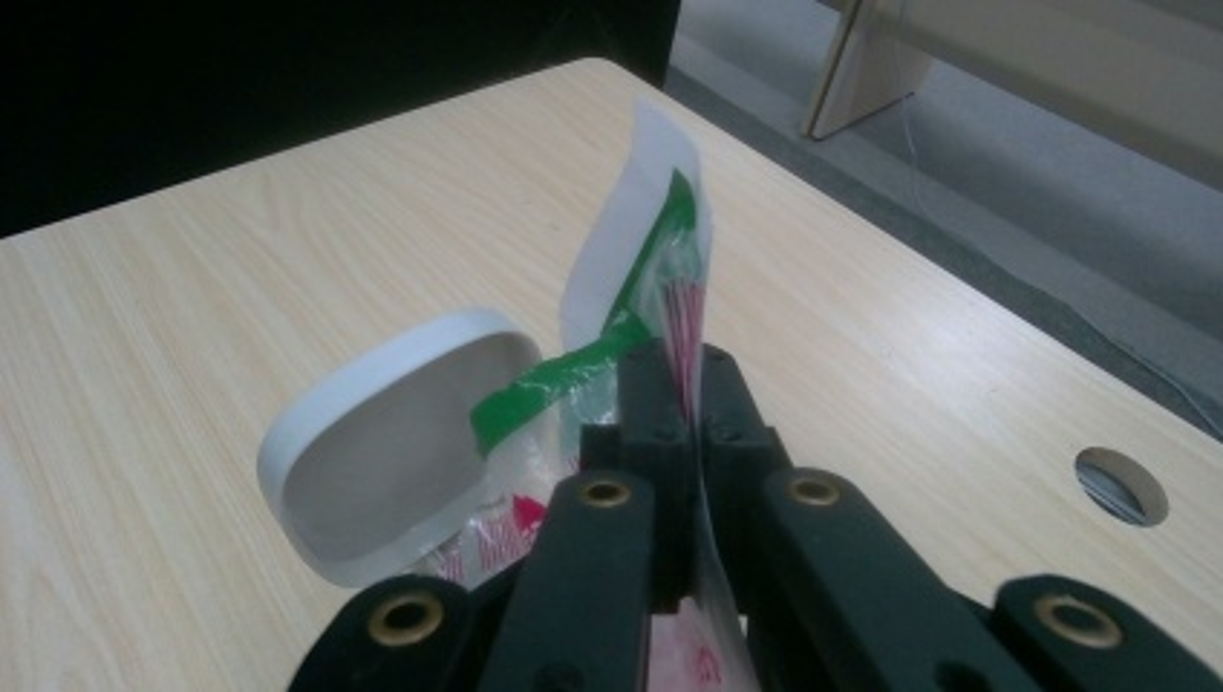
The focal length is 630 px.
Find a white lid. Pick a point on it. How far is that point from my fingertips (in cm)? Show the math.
Where the fingertips would meet: pixel (659, 382), depth ≈ 11.2 cm
White lid: pixel (370, 468), depth ≈ 15.4 cm
Ahead = object depth − fingertip depth = 15.4 − 11.2 = 4.2 cm
Right of the fingertips ≈ -6.8 cm
Down from the fingertips ≈ 2.4 cm
Distance = √(ahead² + right² + down²) = √(4.2² + (-6.8)² + 2.4²) = 8.3 cm
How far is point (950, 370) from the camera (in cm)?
39.4
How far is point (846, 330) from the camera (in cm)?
40.8
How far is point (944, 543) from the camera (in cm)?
31.8
